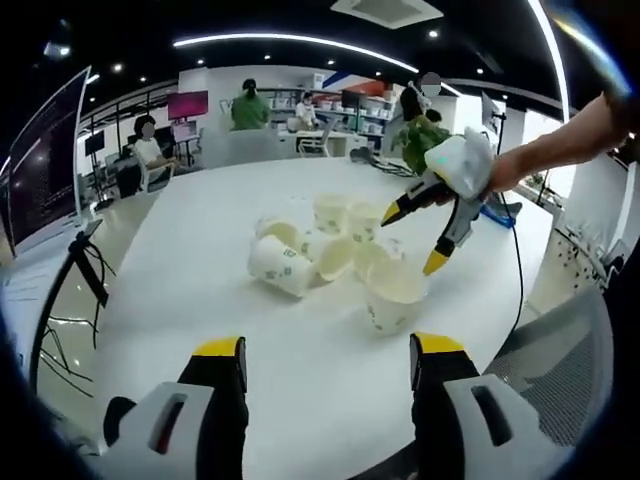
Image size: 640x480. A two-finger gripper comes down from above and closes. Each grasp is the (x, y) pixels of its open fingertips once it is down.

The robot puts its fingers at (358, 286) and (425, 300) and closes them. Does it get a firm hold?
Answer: Yes

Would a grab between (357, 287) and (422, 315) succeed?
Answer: Yes

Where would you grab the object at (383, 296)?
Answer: [[359, 282], [426, 307]]

